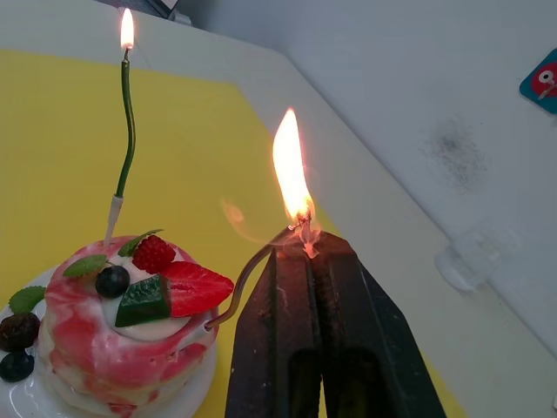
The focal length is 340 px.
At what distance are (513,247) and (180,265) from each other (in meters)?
0.536

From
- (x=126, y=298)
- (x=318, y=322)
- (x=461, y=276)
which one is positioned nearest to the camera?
(x=318, y=322)

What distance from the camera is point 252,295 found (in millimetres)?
71

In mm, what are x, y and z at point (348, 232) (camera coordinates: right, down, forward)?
(91, 31, 440)

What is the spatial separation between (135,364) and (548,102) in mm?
593

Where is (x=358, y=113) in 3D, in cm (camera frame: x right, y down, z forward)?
(16.5, -19.5, 69.6)

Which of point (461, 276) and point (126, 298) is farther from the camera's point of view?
point (461, 276)

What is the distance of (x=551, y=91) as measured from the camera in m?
0.467

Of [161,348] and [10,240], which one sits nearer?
[161,348]

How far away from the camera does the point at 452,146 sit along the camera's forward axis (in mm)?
569

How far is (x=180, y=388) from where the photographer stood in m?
0.182

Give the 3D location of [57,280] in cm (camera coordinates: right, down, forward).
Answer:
(-10.3, 3.4, 15.6)

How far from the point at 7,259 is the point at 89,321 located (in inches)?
4.25

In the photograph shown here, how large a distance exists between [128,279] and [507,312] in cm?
57.4

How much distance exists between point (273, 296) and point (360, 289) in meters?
0.018

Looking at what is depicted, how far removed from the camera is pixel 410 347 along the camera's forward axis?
0.200ft

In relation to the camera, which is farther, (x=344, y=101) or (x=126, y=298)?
(x=344, y=101)

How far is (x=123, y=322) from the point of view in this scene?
146mm

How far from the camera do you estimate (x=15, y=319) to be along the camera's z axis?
0.174 metres

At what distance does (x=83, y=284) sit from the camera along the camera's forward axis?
0.155 metres

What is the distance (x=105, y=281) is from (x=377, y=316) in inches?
5.12

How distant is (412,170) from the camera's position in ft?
2.042

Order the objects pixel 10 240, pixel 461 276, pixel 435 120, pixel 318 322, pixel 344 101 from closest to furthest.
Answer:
1. pixel 318 322
2. pixel 10 240
3. pixel 461 276
4. pixel 435 120
5. pixel 344 101
